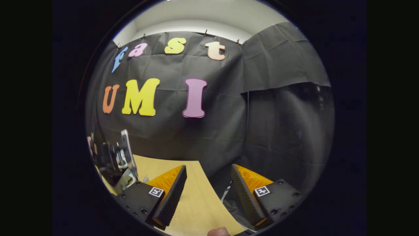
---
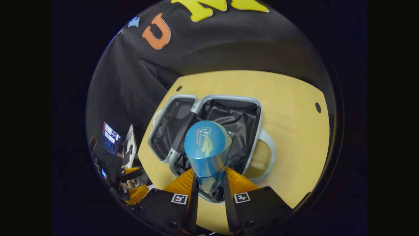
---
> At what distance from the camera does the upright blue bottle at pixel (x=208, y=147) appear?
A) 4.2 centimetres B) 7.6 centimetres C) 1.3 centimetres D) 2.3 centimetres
B) 7.6 centimetres
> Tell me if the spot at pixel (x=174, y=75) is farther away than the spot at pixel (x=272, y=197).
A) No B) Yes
B) Yes
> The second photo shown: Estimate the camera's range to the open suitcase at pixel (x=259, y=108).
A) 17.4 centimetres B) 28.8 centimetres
B) 28.8 centimetres
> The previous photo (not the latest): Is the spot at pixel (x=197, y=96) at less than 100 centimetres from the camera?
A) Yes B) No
A) Yes
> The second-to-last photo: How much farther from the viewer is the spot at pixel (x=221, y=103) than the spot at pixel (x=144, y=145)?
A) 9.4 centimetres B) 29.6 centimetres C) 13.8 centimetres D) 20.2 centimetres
C) 13.8 centimetres
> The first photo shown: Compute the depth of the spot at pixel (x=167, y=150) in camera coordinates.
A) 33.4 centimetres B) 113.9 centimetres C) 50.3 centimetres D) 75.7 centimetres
D) 75.7 centimetres
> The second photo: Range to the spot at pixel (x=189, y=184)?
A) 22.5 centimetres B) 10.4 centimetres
B) 10.4 centimetres
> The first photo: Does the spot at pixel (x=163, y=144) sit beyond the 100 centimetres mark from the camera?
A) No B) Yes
A) No
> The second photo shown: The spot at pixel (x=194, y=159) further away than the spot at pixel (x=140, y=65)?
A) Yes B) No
B) No
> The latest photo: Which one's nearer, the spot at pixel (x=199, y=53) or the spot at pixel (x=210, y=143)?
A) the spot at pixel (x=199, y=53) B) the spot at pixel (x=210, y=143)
B) the spot at pixel (x=210, y=143)
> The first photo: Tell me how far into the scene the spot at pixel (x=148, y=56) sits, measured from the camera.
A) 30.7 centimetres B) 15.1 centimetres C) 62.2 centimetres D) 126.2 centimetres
C) 62.2 centimetres
